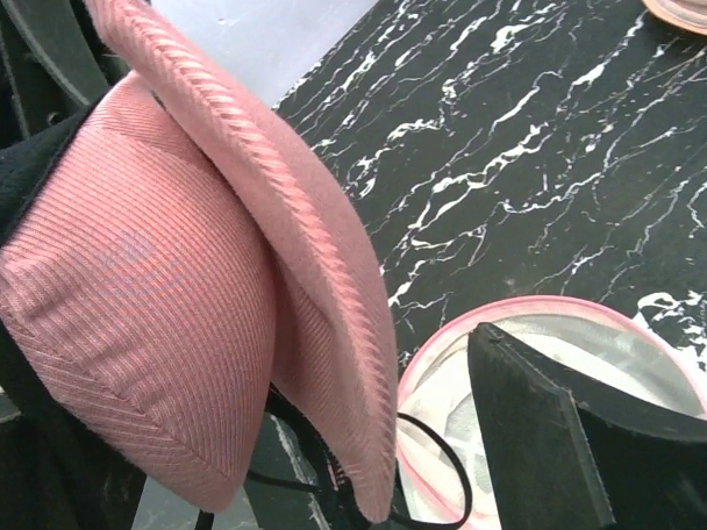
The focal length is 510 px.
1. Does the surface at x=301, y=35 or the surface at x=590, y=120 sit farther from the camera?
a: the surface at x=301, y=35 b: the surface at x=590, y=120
a: the surface at x=301, y=35
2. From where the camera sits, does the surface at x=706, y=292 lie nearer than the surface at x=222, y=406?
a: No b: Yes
a: No
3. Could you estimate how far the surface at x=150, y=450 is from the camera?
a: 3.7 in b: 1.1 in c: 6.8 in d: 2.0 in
a: 3.7 in
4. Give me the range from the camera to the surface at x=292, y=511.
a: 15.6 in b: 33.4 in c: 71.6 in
a: 15.6 in
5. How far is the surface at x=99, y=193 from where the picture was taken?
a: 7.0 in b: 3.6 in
b: 3.6 in
